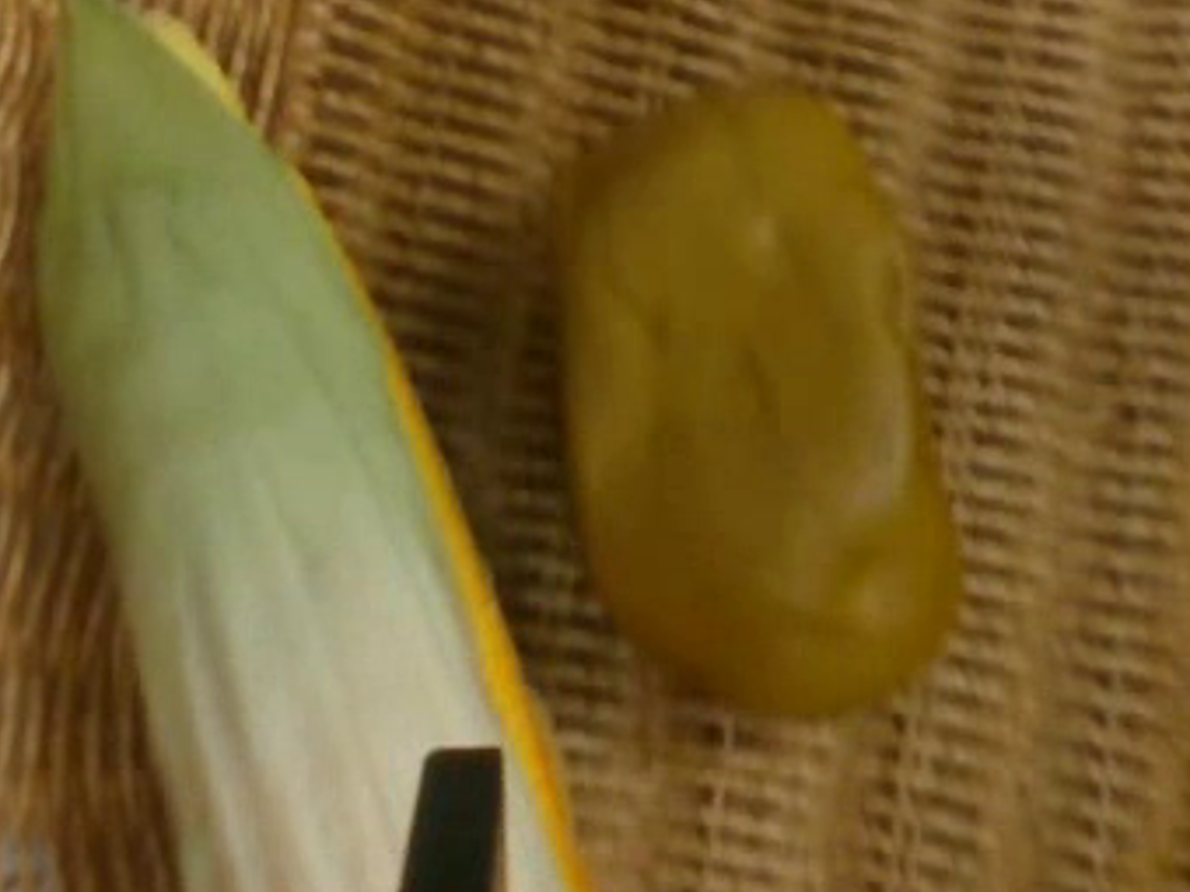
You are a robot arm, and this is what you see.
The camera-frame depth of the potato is 290 millimeters.
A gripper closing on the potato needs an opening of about 50 millimeters.
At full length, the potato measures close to 90 millimeters.
